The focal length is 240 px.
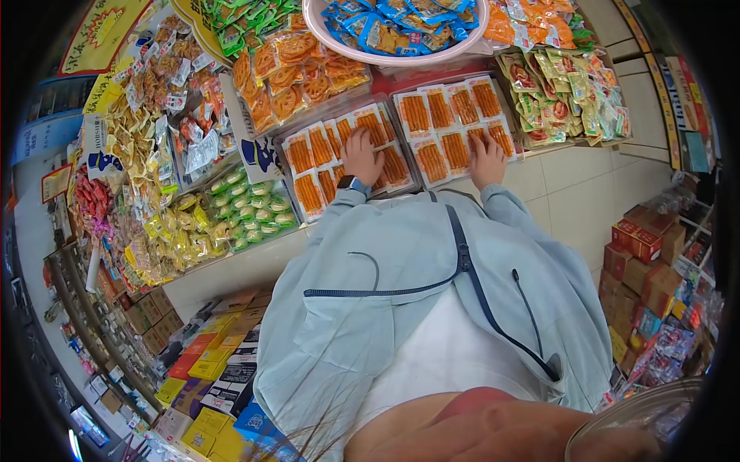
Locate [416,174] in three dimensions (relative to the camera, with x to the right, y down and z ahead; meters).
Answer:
(0.117, -0.149, 0.552)

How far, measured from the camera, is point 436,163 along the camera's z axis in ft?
1.746

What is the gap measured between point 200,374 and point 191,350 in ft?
1.177

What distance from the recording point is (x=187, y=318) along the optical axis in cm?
200.7

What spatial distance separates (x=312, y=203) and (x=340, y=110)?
0.807 ft

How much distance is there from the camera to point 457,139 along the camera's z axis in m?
0.520

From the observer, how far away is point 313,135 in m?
0.542

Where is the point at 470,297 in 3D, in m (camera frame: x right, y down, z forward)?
(0.095, 0.056, 0.201)

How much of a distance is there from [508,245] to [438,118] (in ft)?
1.279

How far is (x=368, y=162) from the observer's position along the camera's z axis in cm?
51.1

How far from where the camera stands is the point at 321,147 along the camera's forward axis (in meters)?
0.547

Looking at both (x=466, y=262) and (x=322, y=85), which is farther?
(x=322, y=85)

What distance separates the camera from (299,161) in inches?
21.86

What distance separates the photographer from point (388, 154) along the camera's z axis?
563mm

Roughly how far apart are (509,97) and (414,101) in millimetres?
249

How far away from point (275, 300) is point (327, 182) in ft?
1.211

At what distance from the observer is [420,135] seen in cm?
51.6

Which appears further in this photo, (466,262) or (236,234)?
(236,234)

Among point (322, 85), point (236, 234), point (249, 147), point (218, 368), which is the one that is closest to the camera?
point (322, 85)

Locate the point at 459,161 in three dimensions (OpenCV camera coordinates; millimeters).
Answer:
(226, -185, 535)

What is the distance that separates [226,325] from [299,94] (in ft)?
4.749

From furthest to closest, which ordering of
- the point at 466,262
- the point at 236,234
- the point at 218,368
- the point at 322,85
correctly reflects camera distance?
1. the point at 218,368
2. the point at 236,234
3. the point at 322,85
4. the point at 466,262

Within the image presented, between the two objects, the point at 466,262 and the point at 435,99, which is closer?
the point at 466,262
